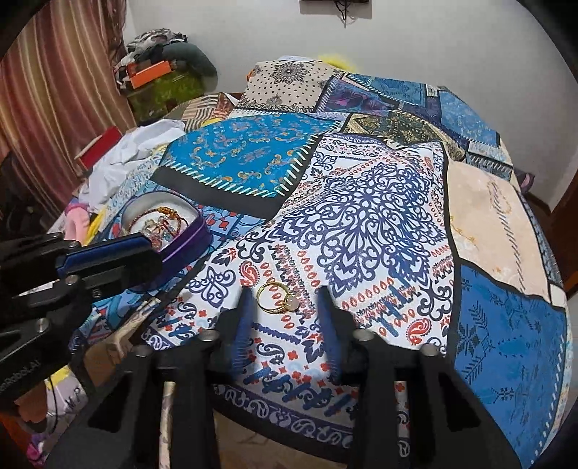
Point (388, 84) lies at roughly 528 mm from the camera.
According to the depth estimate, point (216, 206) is 231 mm from the camera.
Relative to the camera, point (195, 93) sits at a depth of 1372 mm.
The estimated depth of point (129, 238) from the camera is 101 mm.
